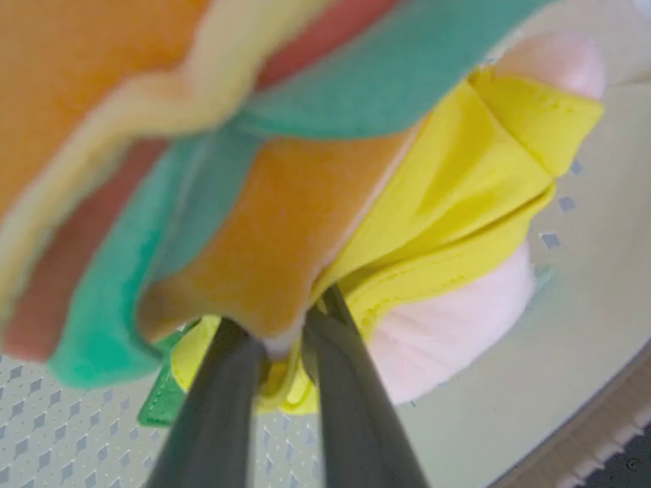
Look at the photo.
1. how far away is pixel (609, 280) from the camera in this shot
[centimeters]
12.8 centimeters.
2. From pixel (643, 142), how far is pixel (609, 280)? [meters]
0.041 meters.
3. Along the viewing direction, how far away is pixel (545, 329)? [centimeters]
13.9 centimeters.
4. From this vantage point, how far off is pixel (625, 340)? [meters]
0.118 meters.
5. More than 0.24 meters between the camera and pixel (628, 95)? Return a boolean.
False
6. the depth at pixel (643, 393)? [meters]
0.109 meters.
